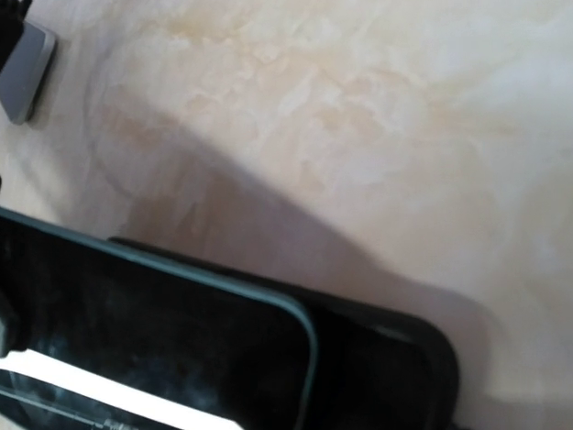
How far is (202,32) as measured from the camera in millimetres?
183

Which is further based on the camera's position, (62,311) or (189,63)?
(189,63)

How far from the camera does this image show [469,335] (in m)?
0.099

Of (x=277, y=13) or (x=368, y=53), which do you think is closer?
(x=368, y=53)

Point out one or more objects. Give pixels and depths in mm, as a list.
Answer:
- case (397, 369): 100 mm

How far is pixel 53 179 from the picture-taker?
0.263 m

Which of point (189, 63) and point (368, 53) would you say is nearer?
point (368, 53)

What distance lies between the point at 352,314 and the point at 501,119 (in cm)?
5.7

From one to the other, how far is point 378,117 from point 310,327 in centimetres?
5.8

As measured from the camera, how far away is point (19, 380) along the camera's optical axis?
0.139 metres

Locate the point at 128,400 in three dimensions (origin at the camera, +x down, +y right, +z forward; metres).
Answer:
(0.053, -0.045, 0.125)

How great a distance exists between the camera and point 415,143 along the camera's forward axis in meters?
0.115

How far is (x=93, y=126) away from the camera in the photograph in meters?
0.235

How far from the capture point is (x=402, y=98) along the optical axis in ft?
0.390

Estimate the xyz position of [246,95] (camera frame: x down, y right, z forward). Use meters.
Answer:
(-0.041, -0.014, 0.159)

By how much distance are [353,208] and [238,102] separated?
6.3cm

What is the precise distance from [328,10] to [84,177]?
15.7 cm

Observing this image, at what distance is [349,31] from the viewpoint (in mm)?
133
